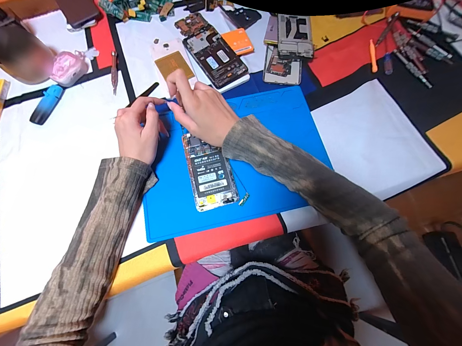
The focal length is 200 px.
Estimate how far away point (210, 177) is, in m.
0.342
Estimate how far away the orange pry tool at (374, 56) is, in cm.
42.2
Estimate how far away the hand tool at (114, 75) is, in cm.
41.2
